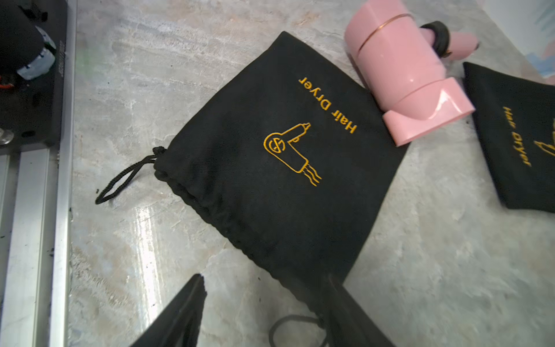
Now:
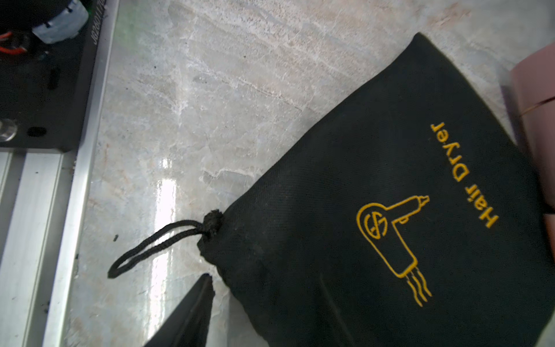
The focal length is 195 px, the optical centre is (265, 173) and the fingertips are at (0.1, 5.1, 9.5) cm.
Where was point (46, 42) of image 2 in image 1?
[26, 79]
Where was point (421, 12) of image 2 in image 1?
[287, 20]
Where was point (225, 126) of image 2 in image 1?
[165, 109]
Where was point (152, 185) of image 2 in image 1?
[118, 154]
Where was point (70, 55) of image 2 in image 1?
[45, 84]
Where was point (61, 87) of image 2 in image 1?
[41, 105]
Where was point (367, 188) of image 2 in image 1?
[266, 125]
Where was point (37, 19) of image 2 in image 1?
[19, 64]
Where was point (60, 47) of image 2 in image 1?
[37, 81]
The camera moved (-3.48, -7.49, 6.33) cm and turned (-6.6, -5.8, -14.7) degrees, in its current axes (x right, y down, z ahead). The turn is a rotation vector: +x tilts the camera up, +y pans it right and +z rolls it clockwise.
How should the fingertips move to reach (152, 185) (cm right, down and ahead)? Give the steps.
Same point in image 1: (118, 154)
Lens distortion: small
With the camera's turn undone = (118, 154) rotated by (6.6, 5.8, 14.7) degrees = (155, 100)
Parallax in y = 100 - 185 = -85 px
Pixels from centre = 100 - 173 = -73 px
Depth = (focal length · move down - pixels from centre · move ahead) / parallax = (195 · (-7.49) - (-73) · 6.33) / (-85) = (-1460.55 - (-462.09)) / (-85) = -998.46 / (-85) = 11.7 cm
Right of the camera = (x - centre x) · depth / focal length = (152 - 265) · 11.7 / 195 = -6.8 cm
Down from the camera = (y - centre y) · depth / focal length = (185 - 173) · 11.7 / 195 = 0.7 cm
From the fingertips = (right, down, depth) - fingertips = (-6.8, 0.7, 11.7) - (0.1, 5.1, 9.5) = (-6.9, -4.4, 2.2) cm
Between the fingers? no
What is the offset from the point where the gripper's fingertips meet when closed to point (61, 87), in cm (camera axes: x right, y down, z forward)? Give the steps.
Same point in image 1: (41, 105)
Lens distortion: small
With the camera's turn undone = (41, 105) rotated by (6.6, 5.8, 14.7) degrees = (96, 36)
Parallax in y = 36 - 87 = -51 px
Pixels from centre = 36 - 173 = -137 px
Depth = (focal length · move down - pixels from centre · move ahead) / parallax = (195 · (-7.49) - (-137) · 6.33) / (-51) = (-1460.55 - (-867.21)) / (-51) = -593.34 / (-51) = 11.6 cm
Right of the camera ≈ -12.2 cm
Down from the camera ≈ -4.8 cm
From the fingertips = (right, down, depth) - fingertips = (-12.2, -4.8, 11.6) - (0.1, 5.1, 9.5) = (-12.3, -9.9, 2.1) cm
Between the fingers? no
